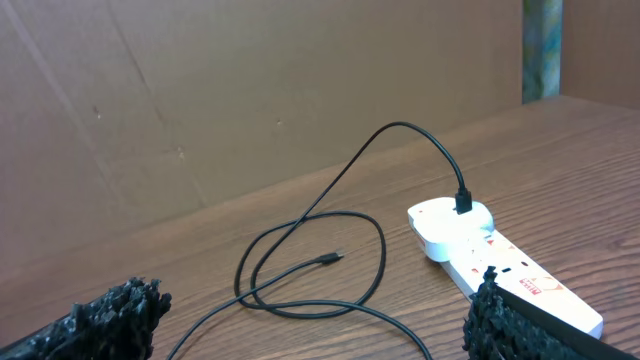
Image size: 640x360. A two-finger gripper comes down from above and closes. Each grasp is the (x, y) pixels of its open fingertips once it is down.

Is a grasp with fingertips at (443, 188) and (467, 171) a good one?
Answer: Yes

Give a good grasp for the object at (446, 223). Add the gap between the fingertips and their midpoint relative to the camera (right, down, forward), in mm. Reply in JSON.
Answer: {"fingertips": [[444, 186], [468, 173]], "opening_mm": 29, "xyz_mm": [131, 1, 304]}

